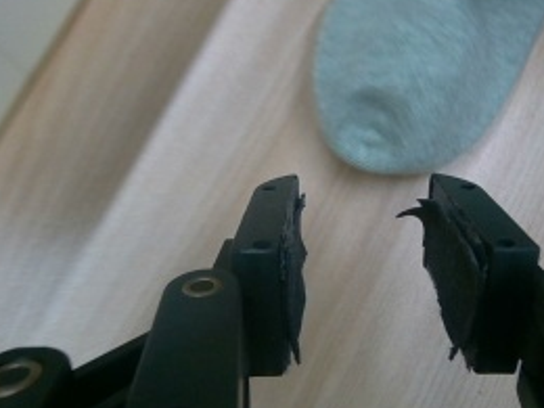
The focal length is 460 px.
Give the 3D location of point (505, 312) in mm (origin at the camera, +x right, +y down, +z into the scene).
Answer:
(41, 19, 75)

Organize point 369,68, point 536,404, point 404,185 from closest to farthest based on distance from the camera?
1. point 536,404
2. point 369,68
3. point 404,185

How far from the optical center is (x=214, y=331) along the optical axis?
63 mm

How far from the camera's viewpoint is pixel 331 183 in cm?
15.7

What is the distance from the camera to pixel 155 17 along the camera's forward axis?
168mm

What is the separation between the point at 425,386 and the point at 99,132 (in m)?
0.14

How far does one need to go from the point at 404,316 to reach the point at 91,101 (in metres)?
0.13

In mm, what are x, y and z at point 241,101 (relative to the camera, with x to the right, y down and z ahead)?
(-10, -36, 163)

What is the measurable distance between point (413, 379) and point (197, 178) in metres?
0.10

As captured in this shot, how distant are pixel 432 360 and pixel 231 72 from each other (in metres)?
0.12

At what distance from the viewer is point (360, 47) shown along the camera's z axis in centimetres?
13.8

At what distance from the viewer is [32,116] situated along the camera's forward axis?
0.539 ft

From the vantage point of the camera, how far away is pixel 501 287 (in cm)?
7.3

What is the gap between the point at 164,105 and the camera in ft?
0.54

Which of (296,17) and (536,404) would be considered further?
(296,17)

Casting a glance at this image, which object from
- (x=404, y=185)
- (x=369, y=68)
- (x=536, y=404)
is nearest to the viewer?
(x=536, y=404)

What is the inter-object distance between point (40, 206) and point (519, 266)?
0.15 meters

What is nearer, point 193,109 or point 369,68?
point 369,68

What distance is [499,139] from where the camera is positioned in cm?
15.8

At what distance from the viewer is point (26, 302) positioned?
15.5cm

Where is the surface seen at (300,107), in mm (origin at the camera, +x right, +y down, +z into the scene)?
(10, -34, 162)

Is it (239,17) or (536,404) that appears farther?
(239,17)

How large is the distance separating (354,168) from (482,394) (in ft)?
0.29
